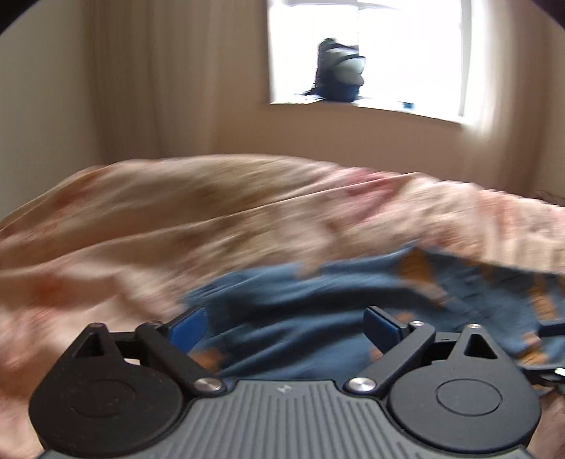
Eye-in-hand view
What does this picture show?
It shows a gripper in front of a crumpled blue cloth on a patterned bedspread, with a bright window behind.

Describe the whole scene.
A rumpled, pinkish patterned cover is spread out in front of a wall with a bright window, and a crumpled blue cloth lies on top of it. A dark object with a paler part sits on the windowsill. The black and grey parts of a gripper show along the bottom edge.

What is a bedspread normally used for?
It is used to cover a bed, keeping it neat and adding some warmth.

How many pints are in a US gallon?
There are eight US pints in a US gallon.

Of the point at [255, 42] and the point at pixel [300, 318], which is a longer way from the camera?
The point at [255, 42]

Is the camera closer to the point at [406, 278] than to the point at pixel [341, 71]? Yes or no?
Yes

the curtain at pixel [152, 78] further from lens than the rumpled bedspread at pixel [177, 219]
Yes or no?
Yes

